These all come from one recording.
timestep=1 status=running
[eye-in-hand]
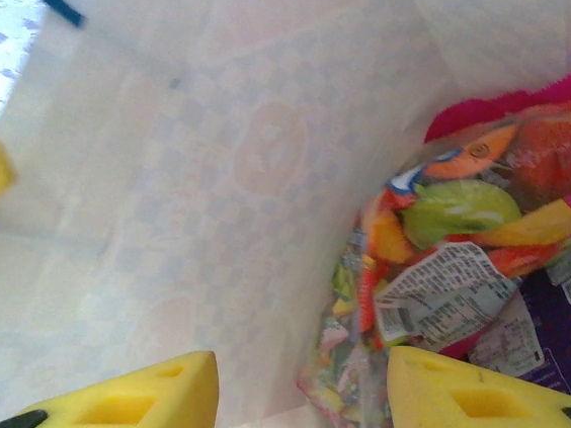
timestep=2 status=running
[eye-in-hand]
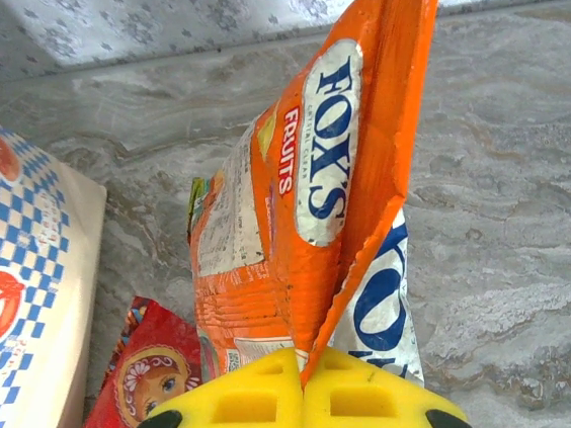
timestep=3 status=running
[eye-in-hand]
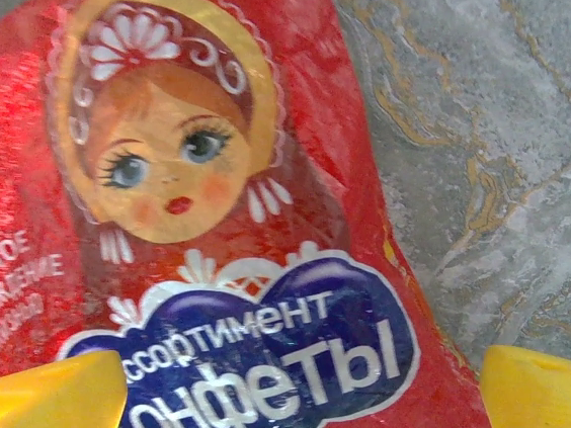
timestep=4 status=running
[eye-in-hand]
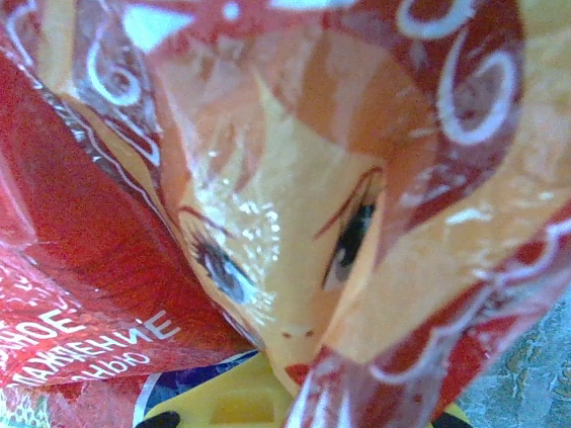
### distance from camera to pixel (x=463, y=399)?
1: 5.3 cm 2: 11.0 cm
2

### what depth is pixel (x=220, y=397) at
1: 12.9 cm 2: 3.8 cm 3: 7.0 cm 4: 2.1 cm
3

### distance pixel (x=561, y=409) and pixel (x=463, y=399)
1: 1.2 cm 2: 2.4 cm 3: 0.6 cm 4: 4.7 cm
2

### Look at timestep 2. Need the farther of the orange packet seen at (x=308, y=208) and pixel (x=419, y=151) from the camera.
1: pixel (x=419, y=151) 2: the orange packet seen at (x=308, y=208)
1

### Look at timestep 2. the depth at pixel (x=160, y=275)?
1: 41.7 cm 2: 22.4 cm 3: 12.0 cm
1

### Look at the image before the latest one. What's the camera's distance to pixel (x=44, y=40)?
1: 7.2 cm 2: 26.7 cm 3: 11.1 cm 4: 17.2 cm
3

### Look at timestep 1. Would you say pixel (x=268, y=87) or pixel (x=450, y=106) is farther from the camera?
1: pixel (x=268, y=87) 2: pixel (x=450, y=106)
2

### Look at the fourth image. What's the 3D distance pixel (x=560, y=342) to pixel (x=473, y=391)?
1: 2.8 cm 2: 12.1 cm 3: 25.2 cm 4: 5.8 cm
1

